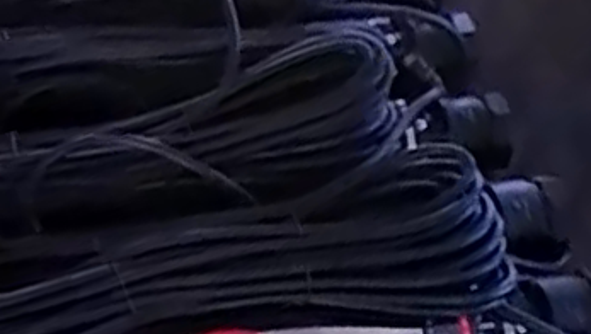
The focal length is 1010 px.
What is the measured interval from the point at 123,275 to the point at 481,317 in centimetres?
21.3

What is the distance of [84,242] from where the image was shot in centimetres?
58.0

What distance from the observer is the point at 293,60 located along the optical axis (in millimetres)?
660

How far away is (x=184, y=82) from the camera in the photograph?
0.655 metres

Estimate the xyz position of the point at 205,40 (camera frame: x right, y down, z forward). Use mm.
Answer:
(-60, -85, 674)

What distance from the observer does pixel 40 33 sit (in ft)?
2.155

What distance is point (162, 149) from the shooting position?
0.627m

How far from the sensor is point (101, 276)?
0.564 m

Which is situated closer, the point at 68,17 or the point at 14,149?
the point at 14,149

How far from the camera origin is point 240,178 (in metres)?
0.635

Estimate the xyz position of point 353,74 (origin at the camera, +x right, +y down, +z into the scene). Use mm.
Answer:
(36, -58, 645)

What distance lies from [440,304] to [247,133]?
0.158 metres

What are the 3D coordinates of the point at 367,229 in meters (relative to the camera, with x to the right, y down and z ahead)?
(0.042, 0.037, 0.599)

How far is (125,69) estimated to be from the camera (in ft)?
2.163

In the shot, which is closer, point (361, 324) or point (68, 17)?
point (361, 324)

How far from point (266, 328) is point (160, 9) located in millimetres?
235

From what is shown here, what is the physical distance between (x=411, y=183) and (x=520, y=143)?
208mm

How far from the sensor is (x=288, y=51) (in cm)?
66.8

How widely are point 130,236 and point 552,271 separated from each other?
0.278m

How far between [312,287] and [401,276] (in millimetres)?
52

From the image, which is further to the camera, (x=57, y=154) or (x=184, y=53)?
(x=184, y=53)
